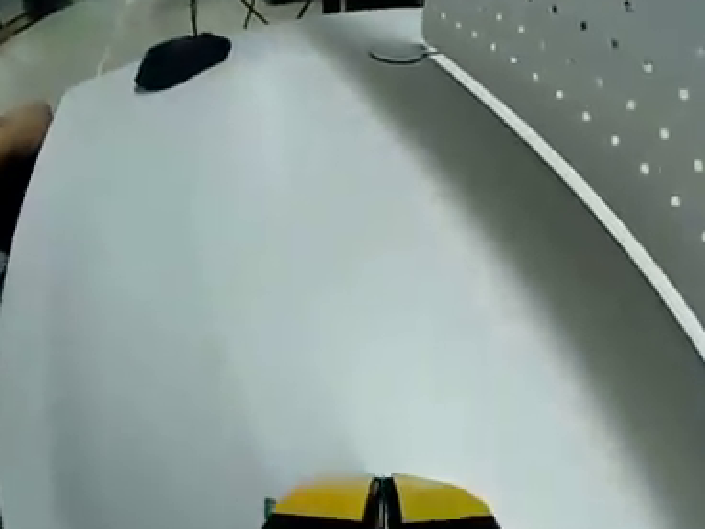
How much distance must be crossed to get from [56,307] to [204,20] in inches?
134.96

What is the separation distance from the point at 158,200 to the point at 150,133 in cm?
9.0

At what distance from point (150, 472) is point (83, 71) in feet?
10.844

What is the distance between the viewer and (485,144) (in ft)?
0.866

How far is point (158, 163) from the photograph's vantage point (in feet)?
0.837

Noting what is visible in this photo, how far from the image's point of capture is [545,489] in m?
0.129

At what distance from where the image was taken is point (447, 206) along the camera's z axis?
225mm

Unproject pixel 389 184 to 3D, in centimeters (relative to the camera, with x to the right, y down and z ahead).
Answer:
(2.2, -4.7, 23.6)

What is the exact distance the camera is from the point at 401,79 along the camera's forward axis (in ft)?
1.062

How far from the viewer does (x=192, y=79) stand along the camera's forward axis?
33.9cm

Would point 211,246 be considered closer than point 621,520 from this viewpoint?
No

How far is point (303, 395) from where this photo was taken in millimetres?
158

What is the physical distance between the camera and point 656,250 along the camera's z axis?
18.3 centimetres

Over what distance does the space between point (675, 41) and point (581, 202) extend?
0.125 metres

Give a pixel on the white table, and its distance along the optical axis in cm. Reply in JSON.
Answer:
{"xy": [315, 255], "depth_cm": 20.3}

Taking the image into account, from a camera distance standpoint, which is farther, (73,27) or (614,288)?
(73,27)

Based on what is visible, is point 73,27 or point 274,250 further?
point 73,27

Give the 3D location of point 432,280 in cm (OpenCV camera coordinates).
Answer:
(3.8, 0.8, 19.3)
